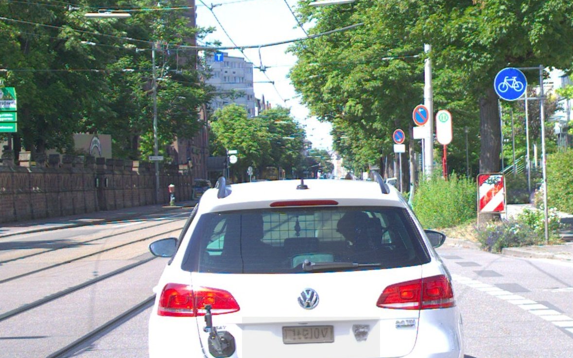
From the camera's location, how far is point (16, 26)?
65404 mm

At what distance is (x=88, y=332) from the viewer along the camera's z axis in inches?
652

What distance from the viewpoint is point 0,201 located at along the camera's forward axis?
61956 millimetres

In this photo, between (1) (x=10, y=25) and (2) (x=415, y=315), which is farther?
(1) (x=10, y=25)

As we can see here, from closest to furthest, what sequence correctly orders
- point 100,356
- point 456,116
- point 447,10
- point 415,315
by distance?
1. point 415,315
2. point 100,356
3. point 447,10
4. point 456,116

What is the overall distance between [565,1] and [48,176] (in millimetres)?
44537

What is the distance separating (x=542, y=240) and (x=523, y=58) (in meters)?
6.05

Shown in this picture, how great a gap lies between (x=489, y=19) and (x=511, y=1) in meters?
1.62

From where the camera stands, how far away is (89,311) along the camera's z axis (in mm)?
19320

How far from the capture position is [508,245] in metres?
30.6

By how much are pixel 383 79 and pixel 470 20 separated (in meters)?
34.9

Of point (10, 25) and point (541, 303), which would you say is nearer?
point (541, 303)

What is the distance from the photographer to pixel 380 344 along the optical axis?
8077 millimetres

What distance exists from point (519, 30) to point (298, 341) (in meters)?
22.9

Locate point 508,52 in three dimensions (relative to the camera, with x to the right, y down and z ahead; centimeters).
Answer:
(420, -239, 3147)

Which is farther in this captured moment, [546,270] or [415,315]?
[546,270]

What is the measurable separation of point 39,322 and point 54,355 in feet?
12.7

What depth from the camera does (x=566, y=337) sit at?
1441 cm

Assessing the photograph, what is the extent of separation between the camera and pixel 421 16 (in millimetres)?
33776

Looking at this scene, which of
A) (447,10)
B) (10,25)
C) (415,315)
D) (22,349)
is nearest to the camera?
(415,315)

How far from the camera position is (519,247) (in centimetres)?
3060

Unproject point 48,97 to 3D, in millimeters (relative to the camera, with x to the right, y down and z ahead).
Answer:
(-11168, -3813, 78794)

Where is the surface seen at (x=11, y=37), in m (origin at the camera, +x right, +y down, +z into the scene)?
(-10.79, -5.52, 65.75)
